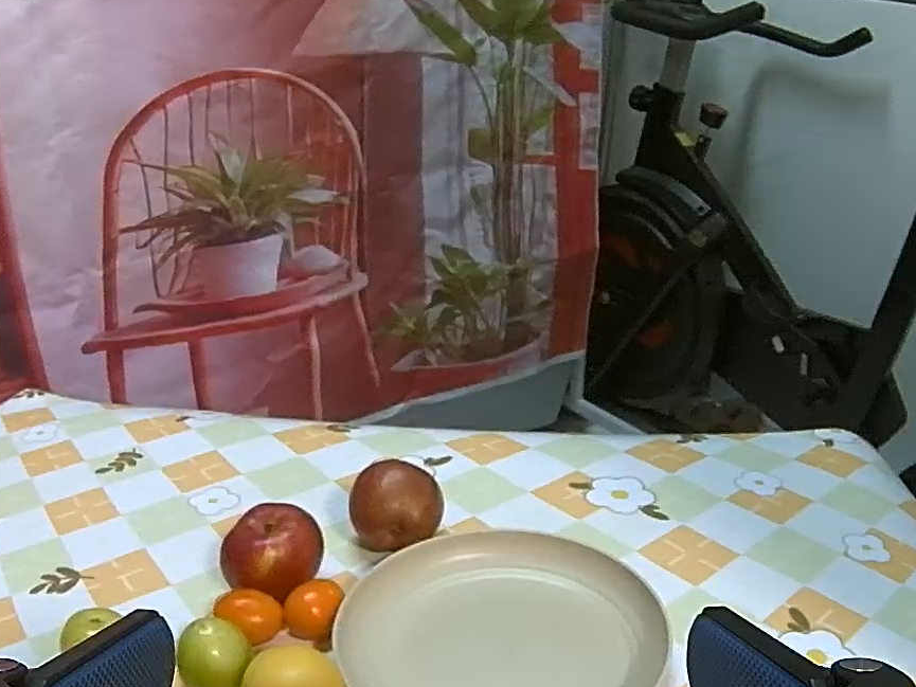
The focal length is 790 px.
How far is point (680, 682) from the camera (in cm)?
42.9
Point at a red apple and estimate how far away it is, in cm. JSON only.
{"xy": [270, 544], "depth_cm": 47.9}
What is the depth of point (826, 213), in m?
1.41
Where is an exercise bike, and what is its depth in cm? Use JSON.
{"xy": [765, 284], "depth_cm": 126.7}
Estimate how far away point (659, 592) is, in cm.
50.3
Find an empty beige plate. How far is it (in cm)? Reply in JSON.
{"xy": [505, 642], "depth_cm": 46.6}
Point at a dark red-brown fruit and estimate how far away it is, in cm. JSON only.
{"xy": [396, 504], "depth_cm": 52.9}
